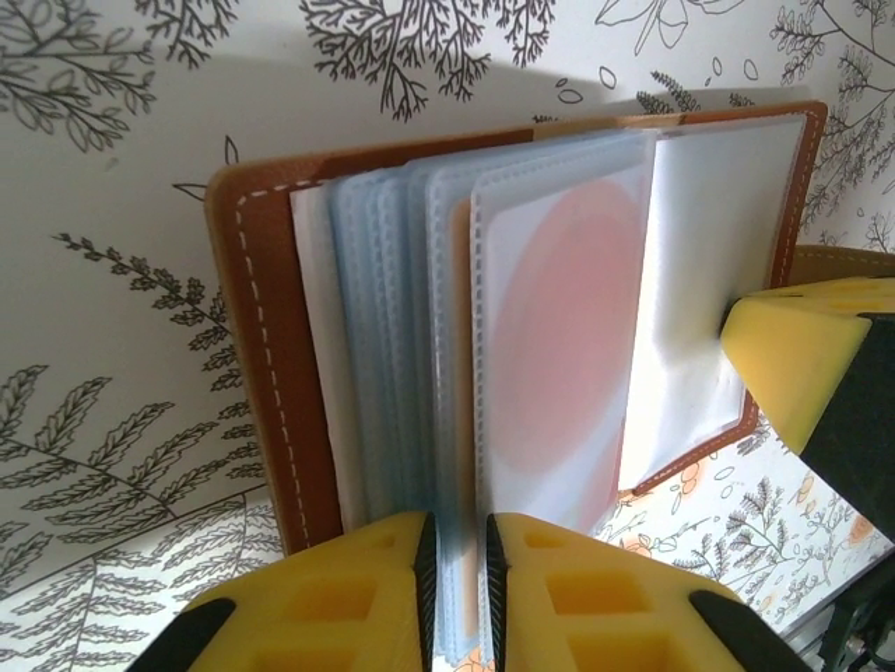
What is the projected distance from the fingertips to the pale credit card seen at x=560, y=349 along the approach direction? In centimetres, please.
About 1.8 centimetres.
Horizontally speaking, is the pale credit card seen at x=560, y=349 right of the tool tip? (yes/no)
Yes.
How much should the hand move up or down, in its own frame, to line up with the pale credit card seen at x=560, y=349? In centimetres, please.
2.7 centimetres up.
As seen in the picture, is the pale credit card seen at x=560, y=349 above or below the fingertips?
Above.
